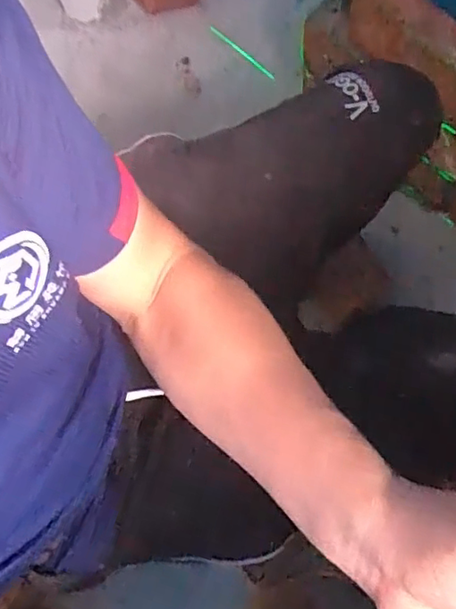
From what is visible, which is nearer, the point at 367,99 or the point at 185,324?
the point at 185,324

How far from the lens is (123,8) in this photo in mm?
1044

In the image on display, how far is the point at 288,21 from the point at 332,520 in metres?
0.94

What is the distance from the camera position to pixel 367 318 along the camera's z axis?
0.54 meters

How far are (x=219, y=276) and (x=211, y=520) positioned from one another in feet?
0.80

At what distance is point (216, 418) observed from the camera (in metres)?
0.36

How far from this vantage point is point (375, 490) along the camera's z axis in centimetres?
27.1

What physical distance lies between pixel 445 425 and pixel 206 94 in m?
0.77

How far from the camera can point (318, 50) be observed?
2.707 ft

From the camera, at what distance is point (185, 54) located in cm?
105.0

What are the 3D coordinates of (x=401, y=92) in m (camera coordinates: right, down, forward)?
(0.168, -0.205, 0.545)

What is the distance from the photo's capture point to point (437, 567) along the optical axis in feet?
0.78

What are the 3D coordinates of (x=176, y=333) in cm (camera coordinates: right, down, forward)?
(-3.2, 1.8, 37.4)

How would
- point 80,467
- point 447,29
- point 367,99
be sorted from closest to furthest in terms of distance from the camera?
point 80,467 < point 367,99 < point 447,29

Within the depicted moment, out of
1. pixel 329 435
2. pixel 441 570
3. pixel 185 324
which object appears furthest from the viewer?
pixel 185 324

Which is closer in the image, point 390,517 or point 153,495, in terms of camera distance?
point 390,517

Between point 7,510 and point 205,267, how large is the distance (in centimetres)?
19.4

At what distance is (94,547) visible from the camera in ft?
1.76

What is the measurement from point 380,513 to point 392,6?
58.8cm

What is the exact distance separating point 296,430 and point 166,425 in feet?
0.75

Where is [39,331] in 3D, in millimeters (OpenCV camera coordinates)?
(-108, 15, 343)

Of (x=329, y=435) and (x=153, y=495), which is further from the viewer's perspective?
(x=153, y=495)

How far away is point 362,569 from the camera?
27.3 cm
